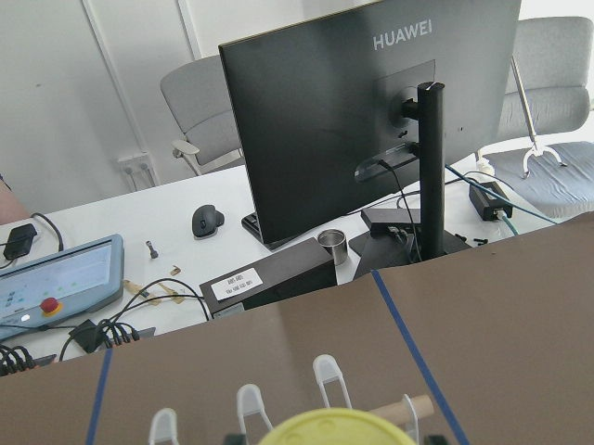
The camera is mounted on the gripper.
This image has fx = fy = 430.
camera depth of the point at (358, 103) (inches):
24.9
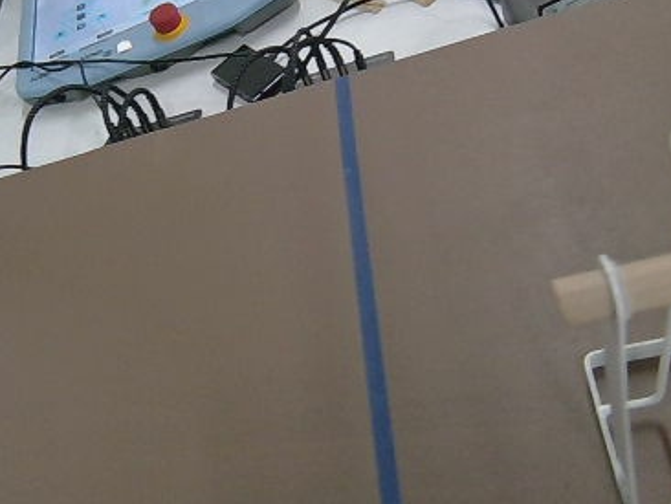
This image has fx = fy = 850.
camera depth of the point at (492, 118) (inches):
20.1
